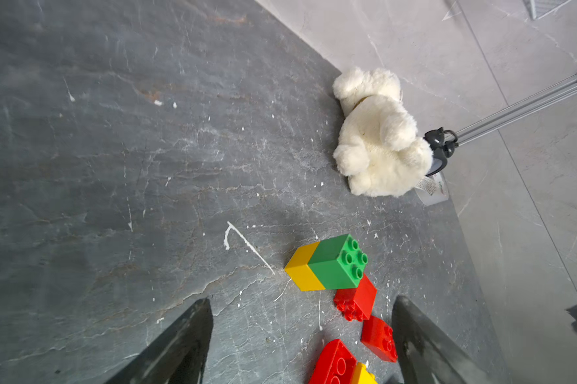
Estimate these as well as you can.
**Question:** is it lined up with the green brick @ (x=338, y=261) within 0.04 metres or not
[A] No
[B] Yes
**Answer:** A

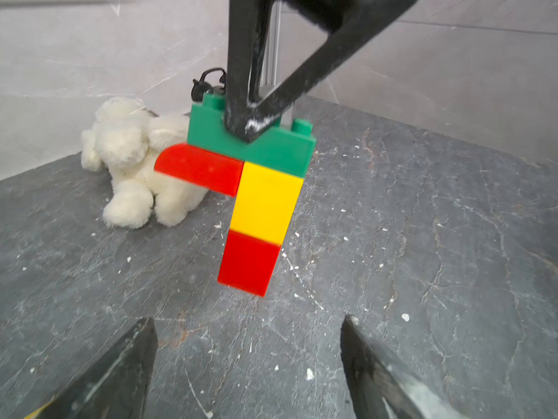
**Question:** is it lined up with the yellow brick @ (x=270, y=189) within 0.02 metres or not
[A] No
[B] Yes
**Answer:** A

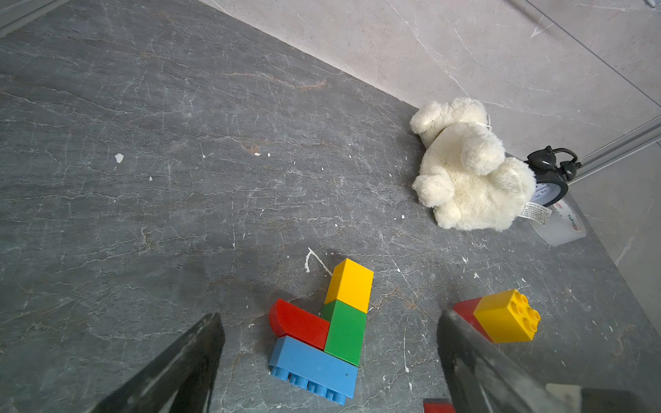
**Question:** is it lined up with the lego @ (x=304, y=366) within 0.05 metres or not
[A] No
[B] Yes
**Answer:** A

